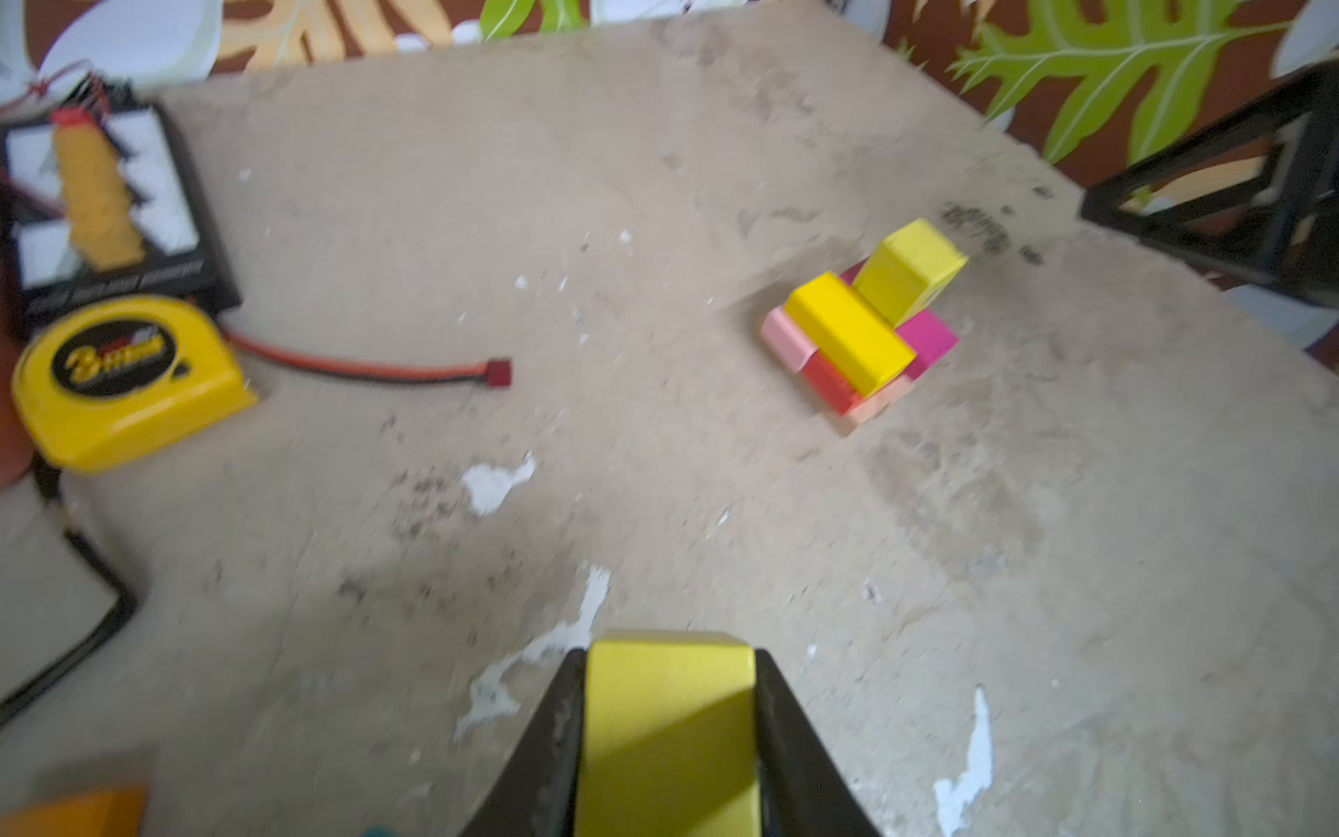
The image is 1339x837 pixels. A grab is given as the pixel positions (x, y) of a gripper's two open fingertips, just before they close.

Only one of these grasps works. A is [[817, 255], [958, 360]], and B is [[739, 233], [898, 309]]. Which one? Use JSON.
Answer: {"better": "A", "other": "finger_hits_object"}

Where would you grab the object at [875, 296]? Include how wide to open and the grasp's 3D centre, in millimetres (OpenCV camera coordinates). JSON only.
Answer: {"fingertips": [[796, 268], [962, 345]], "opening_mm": 87, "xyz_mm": [104, -49, 232]}

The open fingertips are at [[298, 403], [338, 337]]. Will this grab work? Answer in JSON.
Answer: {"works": true}

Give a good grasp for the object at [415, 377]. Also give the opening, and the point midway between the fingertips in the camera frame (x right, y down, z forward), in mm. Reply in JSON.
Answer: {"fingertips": [[354, 412], [386, 345]], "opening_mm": 35, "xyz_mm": [-134, -15, 213]}

